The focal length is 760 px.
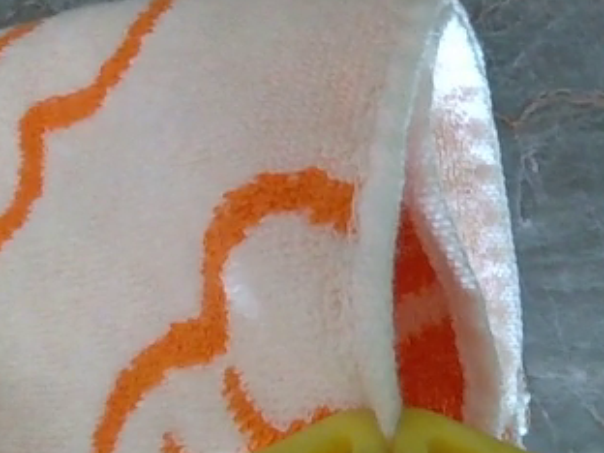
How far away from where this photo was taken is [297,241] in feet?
0.360

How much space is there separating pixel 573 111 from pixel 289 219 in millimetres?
81

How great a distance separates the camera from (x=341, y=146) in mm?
108

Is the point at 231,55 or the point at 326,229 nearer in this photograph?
the point at 326,229

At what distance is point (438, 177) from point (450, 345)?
0.029m

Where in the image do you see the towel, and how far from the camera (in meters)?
(59, 266), 0.141 meters

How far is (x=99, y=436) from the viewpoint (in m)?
0.128

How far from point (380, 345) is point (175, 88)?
6.2 centimetres

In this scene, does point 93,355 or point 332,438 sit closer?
point 332,438

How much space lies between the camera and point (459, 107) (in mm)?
138

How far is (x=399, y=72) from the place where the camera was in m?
0.109

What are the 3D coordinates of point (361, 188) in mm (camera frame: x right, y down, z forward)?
(8, -5, 103)

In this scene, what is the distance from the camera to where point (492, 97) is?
0.164 m

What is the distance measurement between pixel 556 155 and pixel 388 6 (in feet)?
0.218

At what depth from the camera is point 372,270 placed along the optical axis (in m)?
0.097

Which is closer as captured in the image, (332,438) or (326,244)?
(332,438)

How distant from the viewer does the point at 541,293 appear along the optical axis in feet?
0.567

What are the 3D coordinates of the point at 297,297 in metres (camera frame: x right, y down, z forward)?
(0.000, 0.010, 0.107)
